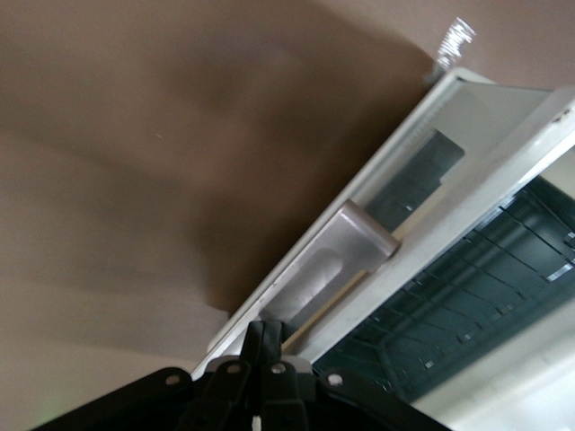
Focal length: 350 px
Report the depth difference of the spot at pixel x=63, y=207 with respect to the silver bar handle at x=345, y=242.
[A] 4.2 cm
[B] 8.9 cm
B
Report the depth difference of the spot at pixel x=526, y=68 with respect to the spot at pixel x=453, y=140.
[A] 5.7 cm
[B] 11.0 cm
A
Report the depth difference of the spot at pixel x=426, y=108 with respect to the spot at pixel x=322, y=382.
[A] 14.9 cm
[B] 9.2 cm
A
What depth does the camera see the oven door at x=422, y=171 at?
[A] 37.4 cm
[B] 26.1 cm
B
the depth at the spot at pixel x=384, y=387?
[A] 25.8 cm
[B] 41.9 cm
A
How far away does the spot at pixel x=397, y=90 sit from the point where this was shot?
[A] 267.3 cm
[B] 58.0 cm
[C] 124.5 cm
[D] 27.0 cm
D
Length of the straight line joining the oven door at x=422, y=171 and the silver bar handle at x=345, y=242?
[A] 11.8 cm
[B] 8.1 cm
A
